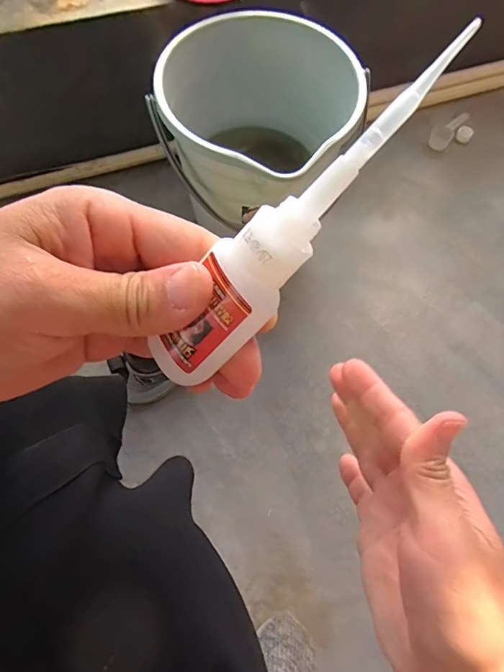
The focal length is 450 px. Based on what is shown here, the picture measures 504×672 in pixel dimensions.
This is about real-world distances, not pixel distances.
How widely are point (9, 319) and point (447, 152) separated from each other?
1029 millimetres

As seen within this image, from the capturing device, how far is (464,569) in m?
0.171

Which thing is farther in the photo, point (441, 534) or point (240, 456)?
point (240, 456)

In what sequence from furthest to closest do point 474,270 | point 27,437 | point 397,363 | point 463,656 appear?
point 474,270
point 397,363
point 27,437
point 463,656

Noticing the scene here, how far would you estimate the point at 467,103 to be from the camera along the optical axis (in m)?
0.993

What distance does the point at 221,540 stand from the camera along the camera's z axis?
0.621m

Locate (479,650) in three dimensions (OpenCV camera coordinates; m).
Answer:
(0.083, 0.115, 0.165)

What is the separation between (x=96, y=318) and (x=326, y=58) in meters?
0.803

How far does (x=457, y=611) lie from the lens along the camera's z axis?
0.547ft

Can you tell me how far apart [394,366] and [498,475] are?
0.222 m

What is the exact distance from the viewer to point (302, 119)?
829 mm

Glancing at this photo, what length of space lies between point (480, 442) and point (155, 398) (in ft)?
1.681

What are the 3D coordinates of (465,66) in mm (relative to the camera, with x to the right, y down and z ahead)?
(466, -589, 982)

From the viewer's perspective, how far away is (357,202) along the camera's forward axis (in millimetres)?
884

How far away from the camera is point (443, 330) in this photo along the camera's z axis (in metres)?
0.791

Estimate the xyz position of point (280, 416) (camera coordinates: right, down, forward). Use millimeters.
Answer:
(44, 125, 701)

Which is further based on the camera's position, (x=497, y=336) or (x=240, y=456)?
(x=497, y=336)

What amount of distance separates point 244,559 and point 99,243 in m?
0.586

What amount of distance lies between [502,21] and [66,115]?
0.874m

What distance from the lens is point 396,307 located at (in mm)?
803

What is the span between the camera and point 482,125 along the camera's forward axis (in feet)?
3.195

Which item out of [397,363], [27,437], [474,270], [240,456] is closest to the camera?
[27,437]

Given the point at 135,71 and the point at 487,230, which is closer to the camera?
the point at 135,71
